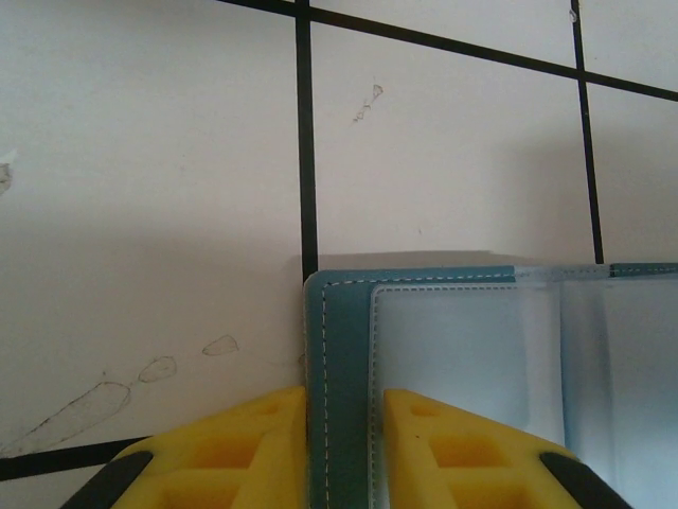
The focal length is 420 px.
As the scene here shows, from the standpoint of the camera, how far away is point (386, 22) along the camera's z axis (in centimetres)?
11.4

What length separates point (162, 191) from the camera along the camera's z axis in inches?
3.49

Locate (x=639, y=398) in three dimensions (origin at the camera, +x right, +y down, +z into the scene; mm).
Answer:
(96, 45, 131)

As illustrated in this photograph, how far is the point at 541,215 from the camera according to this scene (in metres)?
0.13

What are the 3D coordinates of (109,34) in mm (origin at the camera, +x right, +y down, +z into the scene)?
(-48, -47, 88)

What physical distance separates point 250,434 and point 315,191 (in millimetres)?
56

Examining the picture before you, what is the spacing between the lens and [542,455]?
0.06m

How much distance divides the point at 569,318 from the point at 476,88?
2.92 inches

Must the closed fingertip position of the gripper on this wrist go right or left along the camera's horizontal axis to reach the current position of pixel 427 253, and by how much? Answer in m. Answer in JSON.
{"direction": "right", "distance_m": 0.023}

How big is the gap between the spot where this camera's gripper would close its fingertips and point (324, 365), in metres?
0.01

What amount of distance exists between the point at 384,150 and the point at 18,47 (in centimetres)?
8.1

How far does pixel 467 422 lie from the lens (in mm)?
73

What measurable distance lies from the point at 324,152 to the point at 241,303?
4.2 cm

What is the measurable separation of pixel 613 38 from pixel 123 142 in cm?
16.8

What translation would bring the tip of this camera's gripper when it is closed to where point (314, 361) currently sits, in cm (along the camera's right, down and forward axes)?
(-0.7, -1.1, 0.1)

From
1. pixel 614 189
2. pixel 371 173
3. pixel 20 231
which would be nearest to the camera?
pixel 20 231

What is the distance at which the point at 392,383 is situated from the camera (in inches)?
3.99

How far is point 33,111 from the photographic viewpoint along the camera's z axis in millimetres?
81

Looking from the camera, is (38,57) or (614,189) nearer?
(38,57)

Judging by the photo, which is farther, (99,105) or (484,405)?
(484,405)

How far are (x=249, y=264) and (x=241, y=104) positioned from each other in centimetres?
3.7

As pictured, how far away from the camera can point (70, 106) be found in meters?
0.08

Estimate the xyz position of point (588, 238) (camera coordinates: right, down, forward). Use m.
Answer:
(0.082, -0.006, 0.136)

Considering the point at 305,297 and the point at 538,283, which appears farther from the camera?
the point at 538,283

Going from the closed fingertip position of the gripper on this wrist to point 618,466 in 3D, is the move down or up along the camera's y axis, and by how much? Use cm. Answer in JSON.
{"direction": "down", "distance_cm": 3.0}

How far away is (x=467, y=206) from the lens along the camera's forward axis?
0.12 m

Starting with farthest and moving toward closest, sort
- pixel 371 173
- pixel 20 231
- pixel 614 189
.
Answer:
1. pixel 614 189
2. pixel 371 173
3. pixel 20 231
